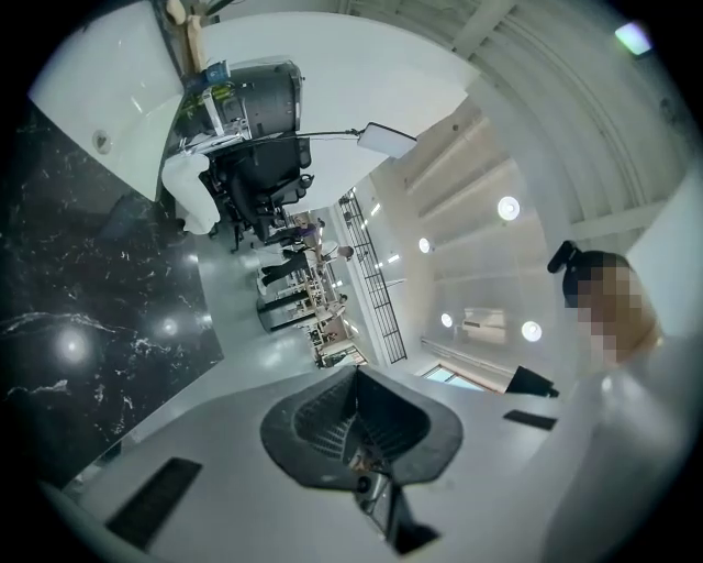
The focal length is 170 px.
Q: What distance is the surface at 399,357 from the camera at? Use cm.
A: Approx. 679.2cm.
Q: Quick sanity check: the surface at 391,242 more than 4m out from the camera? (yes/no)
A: Yes.
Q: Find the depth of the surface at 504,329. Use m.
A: Approx. 4.062m.
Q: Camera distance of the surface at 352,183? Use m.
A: Approx. 3.640m.
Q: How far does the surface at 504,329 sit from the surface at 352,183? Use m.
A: Approx. 6.164m.
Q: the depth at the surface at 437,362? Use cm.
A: Approx. 603.6cm.
